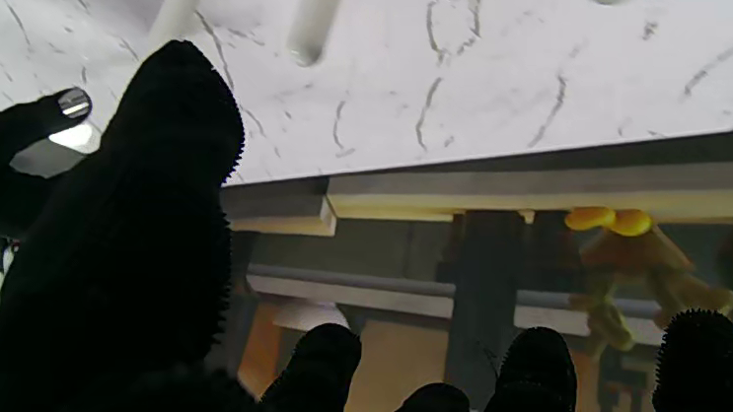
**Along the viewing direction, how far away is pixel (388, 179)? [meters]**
That's 0.835 meters.

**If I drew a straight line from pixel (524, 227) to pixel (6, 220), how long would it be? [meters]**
Approximately 0.542 meters.

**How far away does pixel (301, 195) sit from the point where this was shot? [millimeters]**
Roughly 929 millimeters.

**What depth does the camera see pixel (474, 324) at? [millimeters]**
About 690 millimeters from the camera.

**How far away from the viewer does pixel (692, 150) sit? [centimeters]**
56.7 centimeters or so.

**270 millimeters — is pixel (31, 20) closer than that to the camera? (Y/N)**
N

